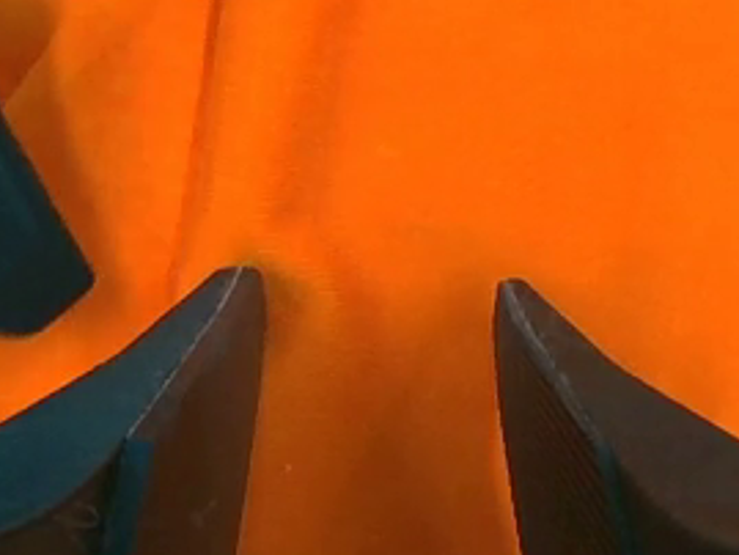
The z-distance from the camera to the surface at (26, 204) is 5.2in.
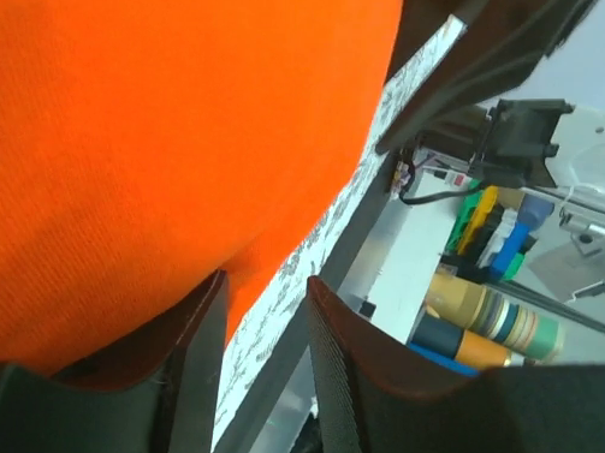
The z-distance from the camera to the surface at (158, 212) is 3.7in.
